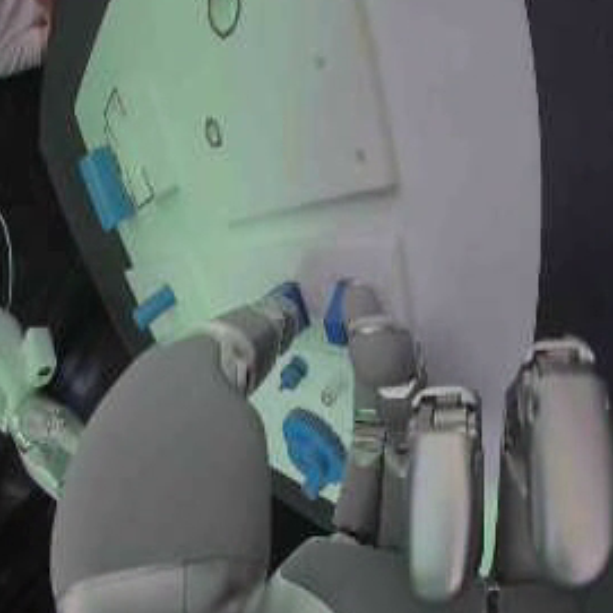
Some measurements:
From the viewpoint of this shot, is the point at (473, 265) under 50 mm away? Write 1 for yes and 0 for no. 0
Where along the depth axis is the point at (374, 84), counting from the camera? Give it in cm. 9.6 cm, roughly.
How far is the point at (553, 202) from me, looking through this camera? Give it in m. Approximately 0.079 m.
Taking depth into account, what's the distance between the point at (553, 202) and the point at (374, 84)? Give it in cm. About 6.8 cm.
